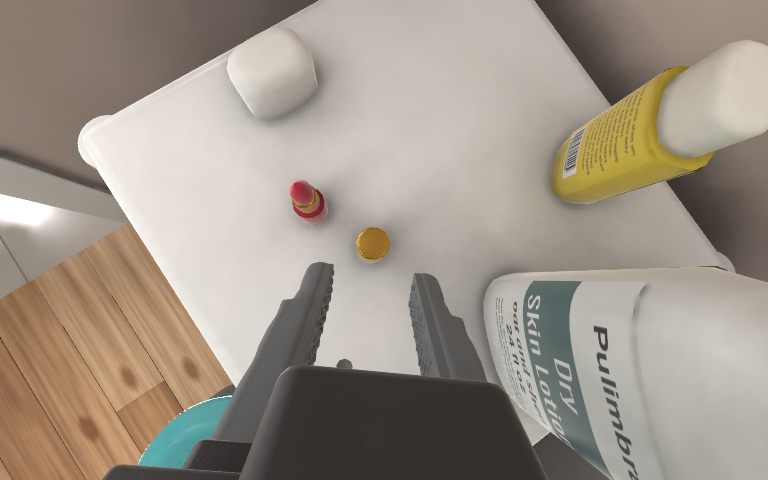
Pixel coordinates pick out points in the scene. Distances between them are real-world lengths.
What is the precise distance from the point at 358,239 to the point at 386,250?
1.7 cm

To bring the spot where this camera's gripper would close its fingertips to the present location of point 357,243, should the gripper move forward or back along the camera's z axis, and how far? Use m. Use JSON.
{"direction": "forward", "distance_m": 0.039}

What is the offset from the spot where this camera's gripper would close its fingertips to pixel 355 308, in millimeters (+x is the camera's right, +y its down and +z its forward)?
(-14, 26, 76)

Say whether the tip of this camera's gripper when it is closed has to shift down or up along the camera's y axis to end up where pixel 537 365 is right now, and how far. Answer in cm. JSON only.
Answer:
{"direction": "down", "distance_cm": 4.1}

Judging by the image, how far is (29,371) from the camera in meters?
0.986

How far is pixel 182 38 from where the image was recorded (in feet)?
1.551

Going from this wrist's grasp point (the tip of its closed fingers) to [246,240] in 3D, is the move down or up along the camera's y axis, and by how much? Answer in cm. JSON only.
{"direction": "up", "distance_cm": 2.0}

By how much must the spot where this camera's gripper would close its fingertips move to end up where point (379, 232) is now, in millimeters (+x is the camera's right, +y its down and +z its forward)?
(3, -25, 40)

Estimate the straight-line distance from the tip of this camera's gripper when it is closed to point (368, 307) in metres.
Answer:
0.081

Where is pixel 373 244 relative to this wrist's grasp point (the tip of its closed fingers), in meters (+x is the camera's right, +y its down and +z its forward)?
(0.000, -0.018, 0.039)

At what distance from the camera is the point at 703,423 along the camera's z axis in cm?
9.3

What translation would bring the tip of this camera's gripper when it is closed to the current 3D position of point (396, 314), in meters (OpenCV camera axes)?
(0.014, 0.030, 0.078)

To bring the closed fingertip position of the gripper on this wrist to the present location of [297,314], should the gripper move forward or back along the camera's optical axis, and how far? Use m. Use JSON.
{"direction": "back", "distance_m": 0.050}

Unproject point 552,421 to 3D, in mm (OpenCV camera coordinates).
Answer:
(82, 88, 174)

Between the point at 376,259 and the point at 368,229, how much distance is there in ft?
0.059

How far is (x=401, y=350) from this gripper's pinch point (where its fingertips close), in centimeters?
9.4

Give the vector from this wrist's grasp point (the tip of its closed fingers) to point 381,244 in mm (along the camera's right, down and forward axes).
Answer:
(4, -18, 39)

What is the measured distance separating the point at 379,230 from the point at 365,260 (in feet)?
0.087

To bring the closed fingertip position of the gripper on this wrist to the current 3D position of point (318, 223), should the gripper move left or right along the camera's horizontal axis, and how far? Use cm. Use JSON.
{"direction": "left", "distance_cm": 3.9}

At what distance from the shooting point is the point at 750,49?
5.69 inches
